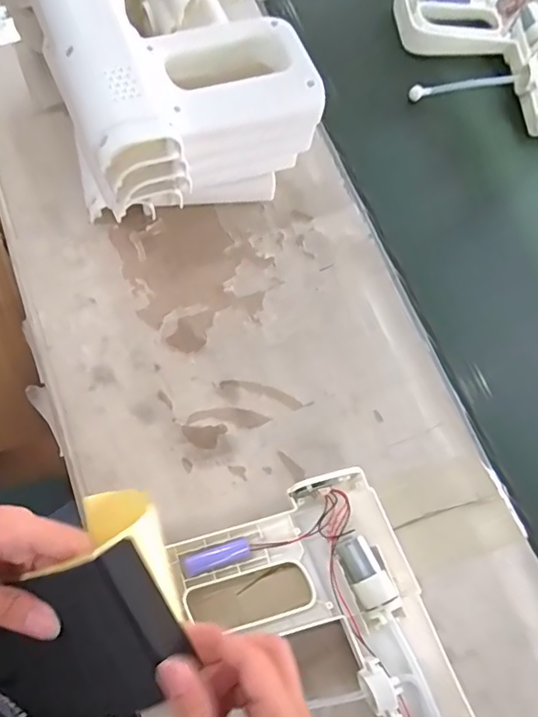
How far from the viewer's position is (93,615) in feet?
1.598

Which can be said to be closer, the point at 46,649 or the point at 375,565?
the point at 375,565

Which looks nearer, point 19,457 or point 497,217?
point 19,457

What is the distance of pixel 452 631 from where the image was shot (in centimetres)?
40.6

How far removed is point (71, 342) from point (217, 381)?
135 millimetres

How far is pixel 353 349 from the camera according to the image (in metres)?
0.502

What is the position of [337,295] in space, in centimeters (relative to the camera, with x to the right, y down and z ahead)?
(6.2, -5.6, 52.2)

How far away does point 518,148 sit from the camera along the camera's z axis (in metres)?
0.683

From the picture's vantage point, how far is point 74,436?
1.399ft

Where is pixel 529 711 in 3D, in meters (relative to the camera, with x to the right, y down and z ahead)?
(0.198, 0.269, 0.389)

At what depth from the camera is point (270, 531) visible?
0.399 meters

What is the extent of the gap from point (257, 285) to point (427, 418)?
19.8 centimetres

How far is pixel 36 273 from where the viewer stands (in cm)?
48.8

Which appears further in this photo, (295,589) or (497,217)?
(497,217)

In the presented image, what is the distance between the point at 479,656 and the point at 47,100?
0.662 m

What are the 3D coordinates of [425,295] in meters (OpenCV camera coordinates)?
(0.212, -0.081, 0.776)

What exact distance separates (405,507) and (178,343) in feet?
0.800

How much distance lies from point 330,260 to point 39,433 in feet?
1.189

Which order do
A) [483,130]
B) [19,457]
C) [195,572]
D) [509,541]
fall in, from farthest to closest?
[483,130] → [19,457] → [509,541] → [195,572]

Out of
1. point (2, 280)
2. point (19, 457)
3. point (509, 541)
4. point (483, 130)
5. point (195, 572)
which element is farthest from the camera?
point (483, 130)

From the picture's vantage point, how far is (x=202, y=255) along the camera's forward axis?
52.3cm

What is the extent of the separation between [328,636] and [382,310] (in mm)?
297

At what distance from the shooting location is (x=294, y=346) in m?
0.497
